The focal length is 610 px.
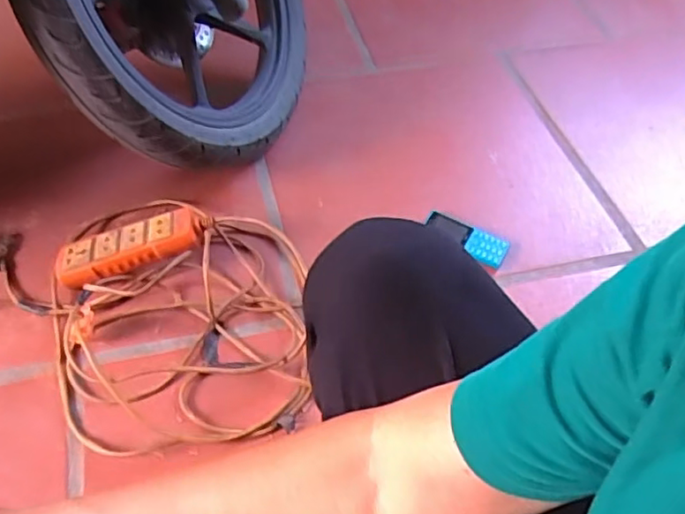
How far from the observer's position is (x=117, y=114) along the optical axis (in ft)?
2.390

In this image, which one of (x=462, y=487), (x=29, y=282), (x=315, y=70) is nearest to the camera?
(x=462, y=487)

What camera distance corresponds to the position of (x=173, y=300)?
2.645 feet

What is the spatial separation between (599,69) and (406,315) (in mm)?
1086

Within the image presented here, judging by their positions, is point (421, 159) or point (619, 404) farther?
point (421, 159)

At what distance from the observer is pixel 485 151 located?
3.442 ft

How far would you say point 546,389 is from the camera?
267 millimetres

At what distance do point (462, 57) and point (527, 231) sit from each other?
19.42 inches

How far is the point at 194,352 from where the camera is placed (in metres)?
0.767

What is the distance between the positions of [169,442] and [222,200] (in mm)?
401

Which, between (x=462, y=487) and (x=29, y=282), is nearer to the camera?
(x=462, y=487)

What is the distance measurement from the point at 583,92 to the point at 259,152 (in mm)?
652

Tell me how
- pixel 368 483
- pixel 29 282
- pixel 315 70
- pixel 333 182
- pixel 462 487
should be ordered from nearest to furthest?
pixel 462 487 < pixel 368 483 < pixel 29 282 < pixel 333 182 < pixel 315 70

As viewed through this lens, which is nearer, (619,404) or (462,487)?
(619,404)

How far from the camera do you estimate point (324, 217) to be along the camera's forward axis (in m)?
0.941

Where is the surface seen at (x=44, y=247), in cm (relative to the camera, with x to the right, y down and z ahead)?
(-42.3, -1.3, 85.7)

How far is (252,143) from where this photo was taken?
91.0cm

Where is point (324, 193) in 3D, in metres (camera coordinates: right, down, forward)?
(-0.029, -0.100, 0.969)

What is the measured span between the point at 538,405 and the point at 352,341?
0.407 ft

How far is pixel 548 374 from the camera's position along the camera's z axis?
26.7 centimetres

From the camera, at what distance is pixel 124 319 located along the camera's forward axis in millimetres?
796

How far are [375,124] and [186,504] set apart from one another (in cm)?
82.0

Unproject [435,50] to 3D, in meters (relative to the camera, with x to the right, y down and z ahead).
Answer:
(0.193, -0.428, 1.268)
